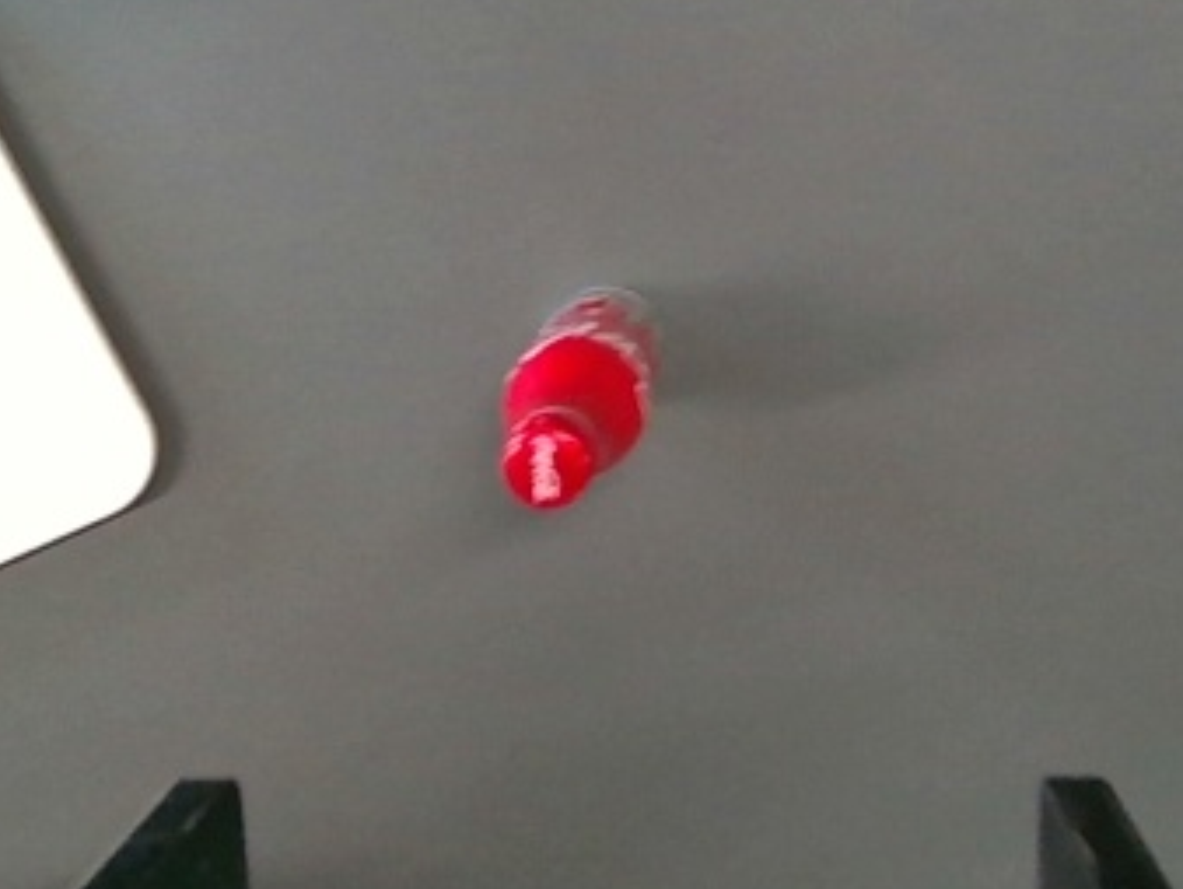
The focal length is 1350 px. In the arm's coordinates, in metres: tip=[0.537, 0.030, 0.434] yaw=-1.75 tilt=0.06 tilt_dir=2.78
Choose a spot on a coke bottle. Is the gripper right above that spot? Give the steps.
Coke bottle: pixel (568, 404)
Going straight down, the gripper lands at: (704, 280)
Offset right in the picture ≈ -0.041 m
Offset up in the picture ≈ -0.019 m
Picture right, in the arm's axes = (cos(yaw), sin(yaw)) = (cos(-1.75), sin(-1.75)) = (-0.178, -0.984)
Picture up, in the arm's axes = (-sin(yaw), cos(yaw)) = (0.984, -0.178)
Move = offset right × picture right + offset up × picture up = -0.041 × (-0.178, -0.984) + (-0.019) × (0.984, -0.178) = (-0.011, 0.044) m
Target = tip + move = (0.537, 0.030) + (-0.011, 0.044) = (0.526, 0.074) m
Distance to move = √((-0.011)² + 0.044²) = 0.045 m
Lined up (within 0.02 m)? 0.045 ≥ 0.02, so no
